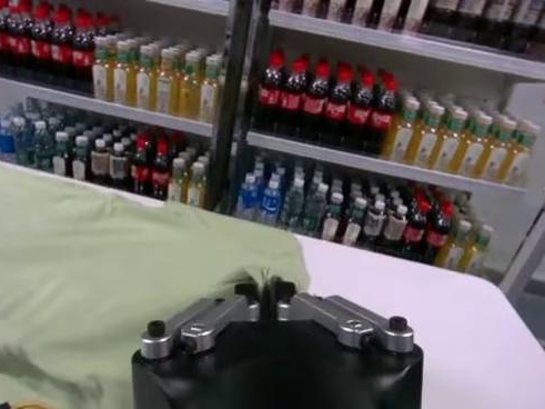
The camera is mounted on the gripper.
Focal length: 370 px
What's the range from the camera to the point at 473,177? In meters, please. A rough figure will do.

1.18 m

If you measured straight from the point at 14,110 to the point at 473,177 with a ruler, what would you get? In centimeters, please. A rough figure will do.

165 cm

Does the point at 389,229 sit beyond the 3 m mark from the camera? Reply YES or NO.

NO

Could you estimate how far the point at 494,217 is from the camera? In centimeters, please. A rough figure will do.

129 cm

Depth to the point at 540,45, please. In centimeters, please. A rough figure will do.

109 cm

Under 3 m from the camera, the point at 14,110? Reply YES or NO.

YES

